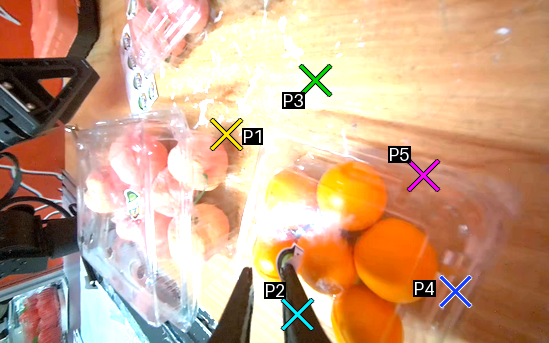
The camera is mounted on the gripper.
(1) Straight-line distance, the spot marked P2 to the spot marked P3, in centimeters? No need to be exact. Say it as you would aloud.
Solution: Twelve centimetres
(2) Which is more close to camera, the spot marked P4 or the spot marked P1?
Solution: The spot marked P4
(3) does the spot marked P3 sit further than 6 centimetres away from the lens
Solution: Yes
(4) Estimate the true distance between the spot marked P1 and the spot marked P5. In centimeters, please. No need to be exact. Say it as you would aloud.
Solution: Fifteen centimetres
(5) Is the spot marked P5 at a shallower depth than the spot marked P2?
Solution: No
